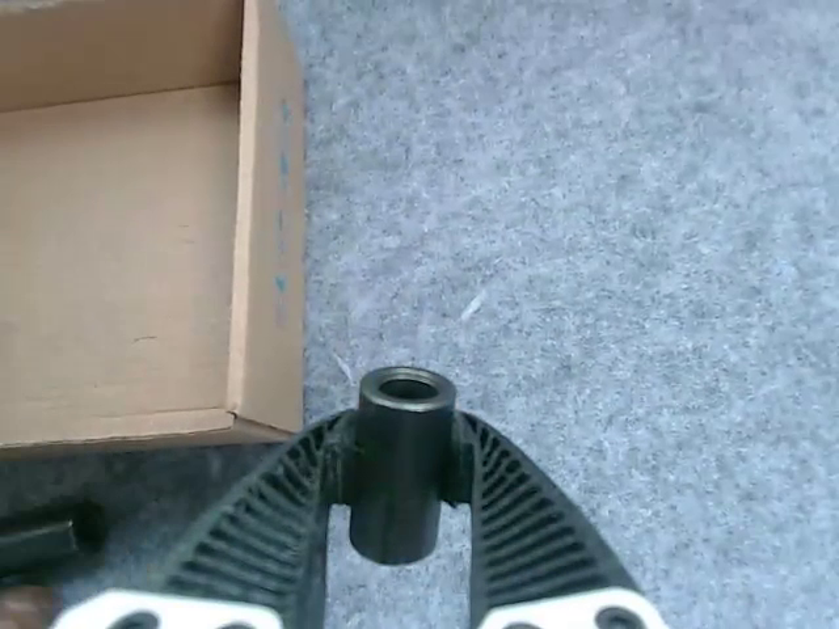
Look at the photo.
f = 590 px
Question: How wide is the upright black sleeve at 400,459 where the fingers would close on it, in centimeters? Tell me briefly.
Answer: The upright black sleeve at 400,459 has a width of 2.1 centimeters.

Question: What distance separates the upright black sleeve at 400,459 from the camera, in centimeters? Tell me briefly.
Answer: The upright black sleeve at 400,459 is at a depth of 11.3 centimeters.

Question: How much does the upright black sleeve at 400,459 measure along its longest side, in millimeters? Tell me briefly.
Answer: The longest visible dimension of the upright black sleeve at 400,459 is 41 millimeters.

